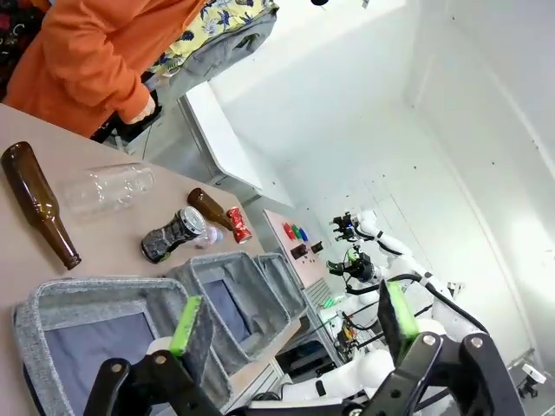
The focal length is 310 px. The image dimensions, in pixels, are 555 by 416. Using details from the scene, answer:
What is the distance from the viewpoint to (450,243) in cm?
348.8

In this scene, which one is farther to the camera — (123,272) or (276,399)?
(276,399)

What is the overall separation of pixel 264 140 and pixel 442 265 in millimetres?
2585

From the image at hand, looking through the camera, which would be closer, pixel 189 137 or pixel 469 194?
pixel 189 137

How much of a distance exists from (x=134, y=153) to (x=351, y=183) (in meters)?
2.58

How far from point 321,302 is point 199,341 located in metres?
2.20

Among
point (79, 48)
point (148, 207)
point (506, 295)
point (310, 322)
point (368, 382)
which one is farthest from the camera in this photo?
point (506, 295)

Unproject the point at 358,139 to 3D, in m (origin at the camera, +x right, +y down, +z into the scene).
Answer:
(1.036, -0.946, 3.877)

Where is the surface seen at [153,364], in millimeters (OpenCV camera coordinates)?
(-42, 51, 92)

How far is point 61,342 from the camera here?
0.30 metres

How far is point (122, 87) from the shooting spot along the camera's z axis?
55.2cm

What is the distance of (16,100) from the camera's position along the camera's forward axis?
49.8 centimetres

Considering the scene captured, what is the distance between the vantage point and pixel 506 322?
10.441 ft

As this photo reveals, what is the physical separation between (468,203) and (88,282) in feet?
13.57

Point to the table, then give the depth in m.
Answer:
(16, 260), 0.298 m

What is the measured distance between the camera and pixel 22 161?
12.71 inches

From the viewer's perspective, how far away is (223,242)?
0.94 m

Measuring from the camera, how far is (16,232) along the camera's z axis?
314 mm
